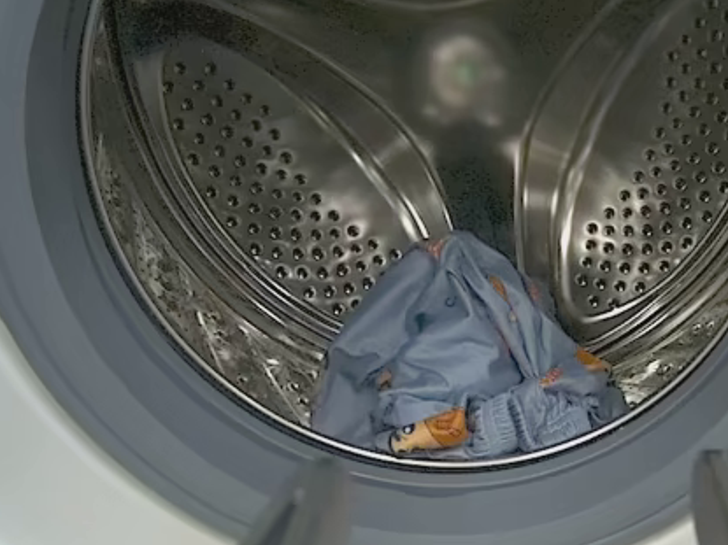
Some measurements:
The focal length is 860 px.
[request] Is the surface at (x=523, y=460) or is the surface at (x=355, y=0) the farther one from the camera?
A: the surface at (x=355, y=0)
B: the surface at (x=523, y=460)
[reply] A
[request] distance camera the steel drum at (x=465, y=153)
A: 61.0 cm
B: 513.0 cm
C: 124.0 cm
D: 252.2 cm
[reply] A
[request] Given the surface at (x=125, y=512) and the surface at (x=620, y=13), return the one closer to the camera.
A: the surface at (x=125, y=512)
B: the surface at (x=620, y=13)
[reply] A
[request] What's the depth of the surface at (x=230, y=430) in this frame?
A: 24.1 cm
B: 37.9 cm
C: 59.5 cm
[reply] B
[request] does the surface at (x=693, y=55) sit closer to the lens than the surface at (x=634, y=449) does
A: Yes
B: No
[reply] B
